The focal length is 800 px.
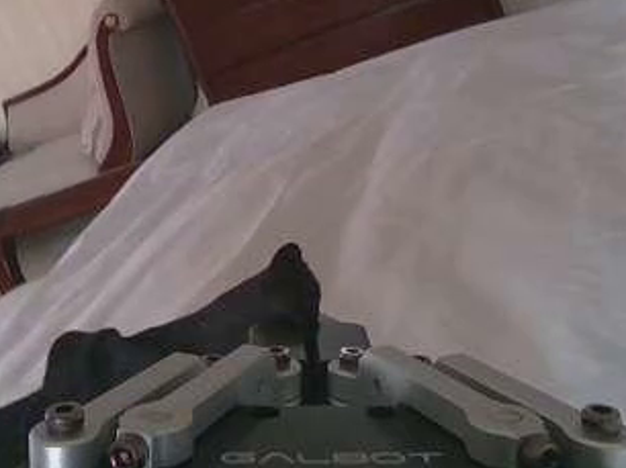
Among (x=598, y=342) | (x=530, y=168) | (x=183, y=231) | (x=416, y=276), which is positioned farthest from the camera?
(x=183, y=231)

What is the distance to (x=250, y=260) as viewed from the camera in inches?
30.19

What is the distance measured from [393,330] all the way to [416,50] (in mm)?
830

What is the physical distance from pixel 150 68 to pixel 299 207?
2.373 meters

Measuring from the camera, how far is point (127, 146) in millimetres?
2955

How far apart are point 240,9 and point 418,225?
2.376 m

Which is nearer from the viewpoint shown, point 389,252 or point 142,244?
point 389,252

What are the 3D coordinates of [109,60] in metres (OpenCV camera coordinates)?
(-0.736, -0.628, 2.820)

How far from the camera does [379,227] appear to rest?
74.2cm

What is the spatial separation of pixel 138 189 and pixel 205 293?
0.536 m

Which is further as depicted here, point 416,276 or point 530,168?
point 530,168

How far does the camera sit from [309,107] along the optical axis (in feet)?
3.996

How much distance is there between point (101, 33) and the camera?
2759 mm

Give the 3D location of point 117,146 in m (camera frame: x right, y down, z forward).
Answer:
(-0.732, -0.329, 2.953)

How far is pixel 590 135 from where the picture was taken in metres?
0.738

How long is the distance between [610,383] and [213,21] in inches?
106.41

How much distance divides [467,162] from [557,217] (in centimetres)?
17.3

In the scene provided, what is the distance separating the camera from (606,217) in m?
0.601

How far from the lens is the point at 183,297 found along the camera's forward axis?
76.0 centimetres

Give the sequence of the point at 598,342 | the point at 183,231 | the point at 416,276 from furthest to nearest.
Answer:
the point at 183,231
the point at 416,276
the point at 598,342

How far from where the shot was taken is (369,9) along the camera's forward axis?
2.817m

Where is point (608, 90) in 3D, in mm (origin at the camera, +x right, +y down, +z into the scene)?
(300, -147, 822)
